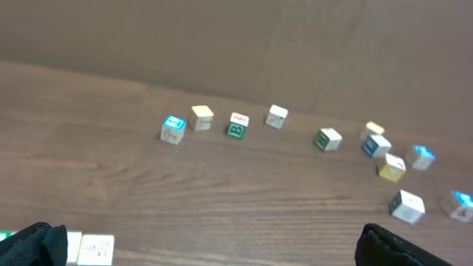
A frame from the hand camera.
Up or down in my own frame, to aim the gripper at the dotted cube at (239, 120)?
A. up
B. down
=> B
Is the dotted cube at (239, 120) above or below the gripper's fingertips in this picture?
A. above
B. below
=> A
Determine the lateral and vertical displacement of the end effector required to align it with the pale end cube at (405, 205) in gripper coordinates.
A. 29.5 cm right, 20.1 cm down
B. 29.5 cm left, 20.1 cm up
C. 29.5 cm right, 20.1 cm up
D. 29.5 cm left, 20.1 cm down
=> A
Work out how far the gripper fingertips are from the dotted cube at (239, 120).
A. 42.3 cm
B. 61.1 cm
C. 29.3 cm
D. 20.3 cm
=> A
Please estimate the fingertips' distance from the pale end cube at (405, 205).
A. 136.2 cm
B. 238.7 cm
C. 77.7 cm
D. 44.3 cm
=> D
